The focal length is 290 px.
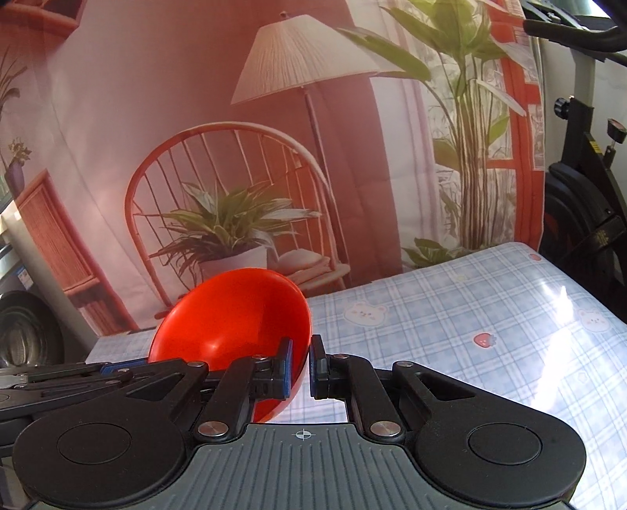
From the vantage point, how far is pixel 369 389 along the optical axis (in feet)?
0.24

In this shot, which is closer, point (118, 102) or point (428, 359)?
point (428, 359)

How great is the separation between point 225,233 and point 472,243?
0.53 meters

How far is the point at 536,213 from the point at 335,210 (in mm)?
485

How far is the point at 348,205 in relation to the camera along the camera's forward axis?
529 mm

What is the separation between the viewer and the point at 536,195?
19.05 inches

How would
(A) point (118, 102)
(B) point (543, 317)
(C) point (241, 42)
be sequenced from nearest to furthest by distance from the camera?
(B) point (543, 317), (C) point (241, 42), (A) point (118, 102)

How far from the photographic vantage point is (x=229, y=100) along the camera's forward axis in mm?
406

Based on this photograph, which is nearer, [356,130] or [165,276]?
[356,130]

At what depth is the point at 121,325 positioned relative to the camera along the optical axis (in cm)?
66.5

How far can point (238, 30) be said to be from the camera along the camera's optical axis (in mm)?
336

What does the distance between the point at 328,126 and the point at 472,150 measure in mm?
279

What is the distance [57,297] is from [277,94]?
4.666ft

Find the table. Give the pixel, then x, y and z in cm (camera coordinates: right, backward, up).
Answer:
[490, 314], at (26.1, -33.8, -5.5)

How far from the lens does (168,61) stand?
0.35 metres

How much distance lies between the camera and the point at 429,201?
0.52 meters

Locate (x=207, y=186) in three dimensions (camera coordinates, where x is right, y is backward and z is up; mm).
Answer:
(-163, -490, 155)

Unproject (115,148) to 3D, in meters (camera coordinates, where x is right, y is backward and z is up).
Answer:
(-0.345, -0.432, 0.234)
